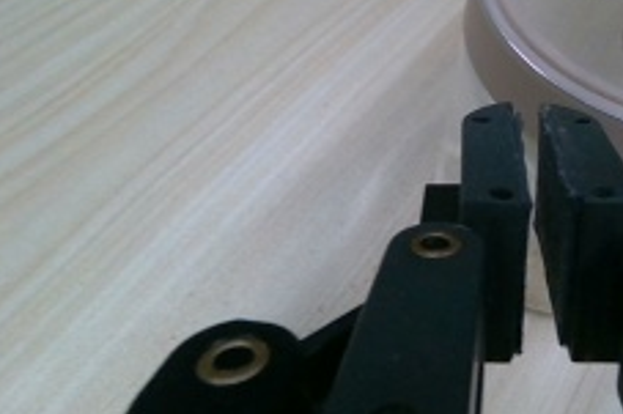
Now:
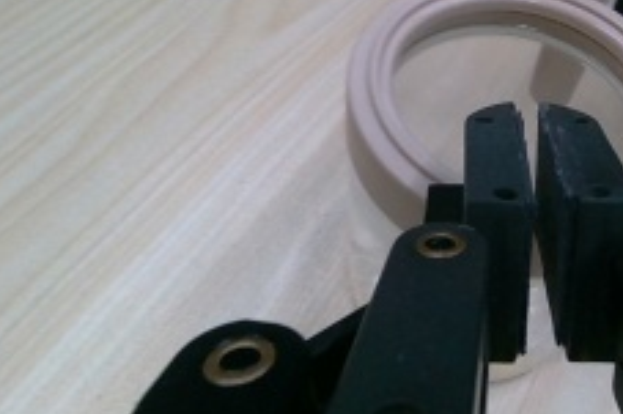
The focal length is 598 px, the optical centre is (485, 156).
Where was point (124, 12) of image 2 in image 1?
out of view
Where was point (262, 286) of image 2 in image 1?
[347, 202]
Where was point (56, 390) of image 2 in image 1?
[153, 282]
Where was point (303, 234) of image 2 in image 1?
[386, 157]
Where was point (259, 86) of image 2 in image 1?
[343, 14]
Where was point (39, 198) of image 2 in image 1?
[135, 104]
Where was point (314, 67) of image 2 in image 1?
[396, 0]
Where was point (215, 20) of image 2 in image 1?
out of view
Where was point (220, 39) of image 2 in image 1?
out of view
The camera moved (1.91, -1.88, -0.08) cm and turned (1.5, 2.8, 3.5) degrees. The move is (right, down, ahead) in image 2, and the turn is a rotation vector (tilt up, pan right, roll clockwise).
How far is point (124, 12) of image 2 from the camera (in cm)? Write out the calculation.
Match in image 1: out of view, so can't triangulate
Depth by eye ≈ 25.5 cm
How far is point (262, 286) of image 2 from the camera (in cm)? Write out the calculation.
Match in image 1: (347, 202)
Lens distortion: small
Corrected for the turn = (347, 202) rotated by (-1.5, -2.8, -3.5) degrees = (319, 228)
Parallax in y = 228 − 286 = -58 px
Pixels from centre = 228 − 156 = 72 px
Depth = (focal length × move down − pixels from centre × move ahead) ÷ parallax = (598 × (-1.88) − 72 × (-0.08)) ÷ (-58) = (-1124.24 − (-5.76)) ÷ (-58) = -1118.48 ÷ (-58) = 19.3 cm
